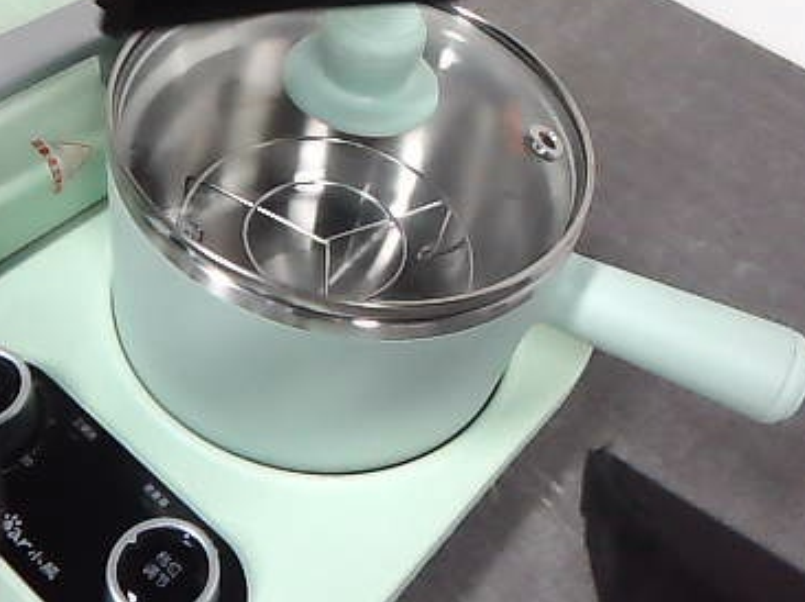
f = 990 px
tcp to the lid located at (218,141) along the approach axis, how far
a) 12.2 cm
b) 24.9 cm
b
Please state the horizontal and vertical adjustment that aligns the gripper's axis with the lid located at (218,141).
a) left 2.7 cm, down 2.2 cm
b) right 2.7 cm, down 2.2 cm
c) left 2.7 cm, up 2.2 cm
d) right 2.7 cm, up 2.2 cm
a
